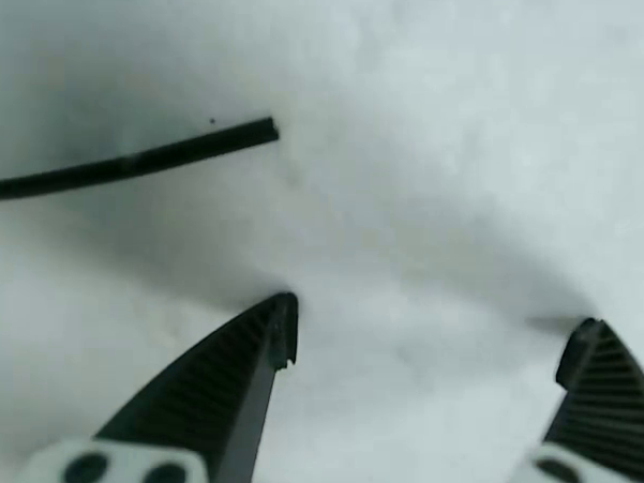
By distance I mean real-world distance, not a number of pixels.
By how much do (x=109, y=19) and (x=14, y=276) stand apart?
81 millimetres

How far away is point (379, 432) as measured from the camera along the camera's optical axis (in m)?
0.17

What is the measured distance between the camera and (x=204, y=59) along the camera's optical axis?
10.1 centimetres

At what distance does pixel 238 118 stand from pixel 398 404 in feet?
0.35

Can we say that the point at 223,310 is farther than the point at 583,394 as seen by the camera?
Yes

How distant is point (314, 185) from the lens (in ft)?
0.38

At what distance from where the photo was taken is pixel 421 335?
0.14m

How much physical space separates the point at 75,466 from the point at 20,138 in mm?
77

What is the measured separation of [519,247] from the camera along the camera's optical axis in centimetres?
12.2

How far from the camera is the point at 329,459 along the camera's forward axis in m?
0.18

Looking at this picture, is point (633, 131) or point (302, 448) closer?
point (633, 131)

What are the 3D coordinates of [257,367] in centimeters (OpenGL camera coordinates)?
(-1.4, -2.7, -10.3)

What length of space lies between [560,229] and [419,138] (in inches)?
1.71

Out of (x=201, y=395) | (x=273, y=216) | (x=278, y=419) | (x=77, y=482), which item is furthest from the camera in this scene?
(x=278, y=419)

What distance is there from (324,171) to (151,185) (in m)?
0.04

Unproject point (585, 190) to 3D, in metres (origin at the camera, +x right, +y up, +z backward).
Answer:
(0.061, 0.012, -0.112)

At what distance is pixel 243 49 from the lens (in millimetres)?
100

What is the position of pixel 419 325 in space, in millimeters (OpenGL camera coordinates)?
(28, -24, -139)

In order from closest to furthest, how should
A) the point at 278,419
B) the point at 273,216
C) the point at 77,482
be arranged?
the point at 77,482, the point at 273,216, the point at 278,419

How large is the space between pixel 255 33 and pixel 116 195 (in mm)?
54

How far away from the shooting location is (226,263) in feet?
0.43

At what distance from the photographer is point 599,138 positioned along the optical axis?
105 mm

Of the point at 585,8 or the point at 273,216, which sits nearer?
the point at 585,8
